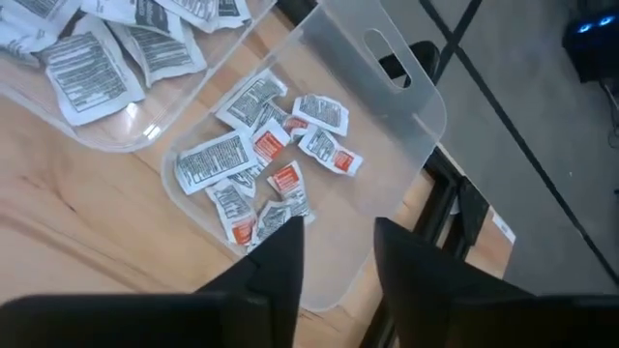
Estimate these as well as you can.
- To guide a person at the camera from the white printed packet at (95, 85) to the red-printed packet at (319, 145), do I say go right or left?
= right
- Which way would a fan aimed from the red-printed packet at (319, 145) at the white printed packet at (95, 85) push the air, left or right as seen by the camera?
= left
